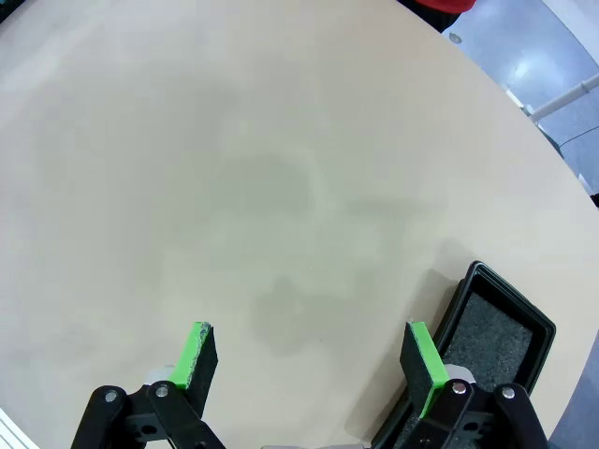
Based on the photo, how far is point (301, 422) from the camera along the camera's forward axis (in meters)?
0.237

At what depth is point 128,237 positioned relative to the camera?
23.7cm

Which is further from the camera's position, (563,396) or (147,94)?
(563,396)

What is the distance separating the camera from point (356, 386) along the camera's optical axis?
9.77 inches

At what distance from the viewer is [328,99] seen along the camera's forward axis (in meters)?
0.281

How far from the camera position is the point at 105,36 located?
25.5 cm

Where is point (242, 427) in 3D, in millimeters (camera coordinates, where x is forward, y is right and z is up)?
(229, -45, -152)

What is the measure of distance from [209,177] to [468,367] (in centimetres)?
27.1

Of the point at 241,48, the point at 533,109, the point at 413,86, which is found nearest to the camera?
the point at 241,48

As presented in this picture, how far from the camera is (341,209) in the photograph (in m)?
0.268

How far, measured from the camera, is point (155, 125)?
252mm

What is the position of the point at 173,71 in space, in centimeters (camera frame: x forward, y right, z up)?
(26.2, -11.3, 14.3)

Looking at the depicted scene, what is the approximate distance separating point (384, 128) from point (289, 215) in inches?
4.66

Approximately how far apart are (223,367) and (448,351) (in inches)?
7.26

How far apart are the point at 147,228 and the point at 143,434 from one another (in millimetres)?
183

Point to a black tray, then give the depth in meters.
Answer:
[500,340], 0.262 meters

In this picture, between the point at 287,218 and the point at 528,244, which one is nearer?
the point at 287,218

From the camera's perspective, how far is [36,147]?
0.755 ft
